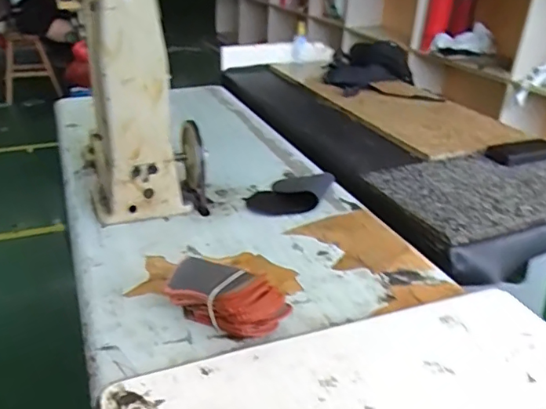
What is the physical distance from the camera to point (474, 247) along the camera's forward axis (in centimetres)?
86.6

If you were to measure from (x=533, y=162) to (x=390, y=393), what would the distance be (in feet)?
2.645

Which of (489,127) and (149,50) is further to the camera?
(489,127)

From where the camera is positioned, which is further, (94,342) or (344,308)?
(344,308)

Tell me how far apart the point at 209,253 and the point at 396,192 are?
40.3 cm

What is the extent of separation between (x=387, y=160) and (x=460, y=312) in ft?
2.263

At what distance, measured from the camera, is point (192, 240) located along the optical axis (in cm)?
83.3

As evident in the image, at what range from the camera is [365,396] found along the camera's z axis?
0.531m

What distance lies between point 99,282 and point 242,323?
250 mm

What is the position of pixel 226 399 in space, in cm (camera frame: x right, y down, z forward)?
(-4.8, 20.1, 52.1)

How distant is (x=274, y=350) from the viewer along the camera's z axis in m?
0.583

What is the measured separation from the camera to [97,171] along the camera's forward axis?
1.062 m

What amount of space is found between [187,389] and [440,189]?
27.20 inches

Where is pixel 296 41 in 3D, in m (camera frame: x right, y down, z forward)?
(0.086, -0.618, 1.973)

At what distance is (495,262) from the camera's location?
87.8 centimetres

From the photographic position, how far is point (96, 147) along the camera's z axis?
110.3cm

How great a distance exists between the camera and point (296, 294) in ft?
2.337

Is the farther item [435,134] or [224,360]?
[435,134]

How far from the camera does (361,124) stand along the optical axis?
138.0 cm

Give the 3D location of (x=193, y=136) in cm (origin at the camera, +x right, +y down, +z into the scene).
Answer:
(-14.3, -12.1, 91.7)

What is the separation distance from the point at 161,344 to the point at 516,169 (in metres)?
0.871

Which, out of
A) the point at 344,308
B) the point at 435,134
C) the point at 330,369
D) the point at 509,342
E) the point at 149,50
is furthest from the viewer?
the point at 435,134

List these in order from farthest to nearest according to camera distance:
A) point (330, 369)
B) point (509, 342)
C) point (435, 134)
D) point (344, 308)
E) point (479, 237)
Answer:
point (435, 134) > point (479, 237) > point (344, 308) > point (509, 342) > point (330, 369)
